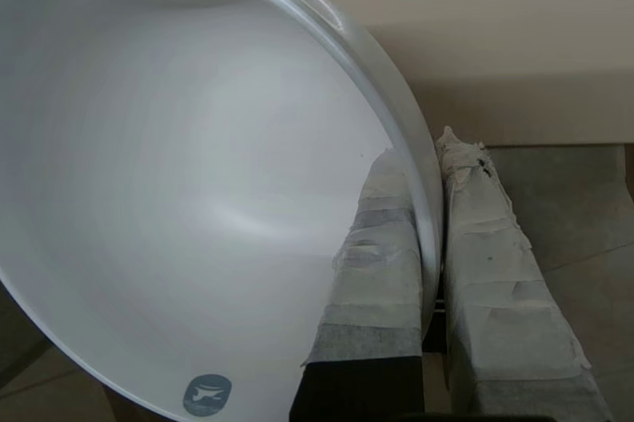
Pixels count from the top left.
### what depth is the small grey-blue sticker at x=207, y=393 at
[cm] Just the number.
15.1

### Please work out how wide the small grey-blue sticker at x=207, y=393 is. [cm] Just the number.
1.3

